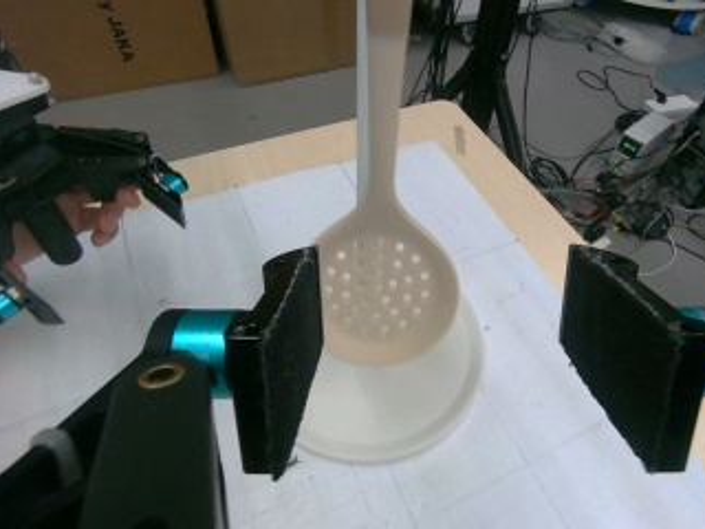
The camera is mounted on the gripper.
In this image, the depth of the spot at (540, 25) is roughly 2210 millimeters.
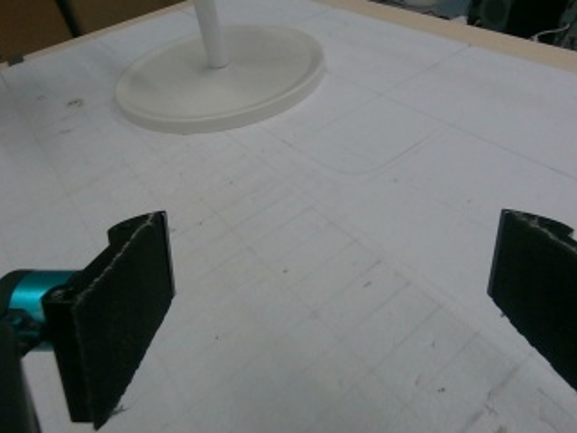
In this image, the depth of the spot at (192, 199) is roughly 260 millimeters.
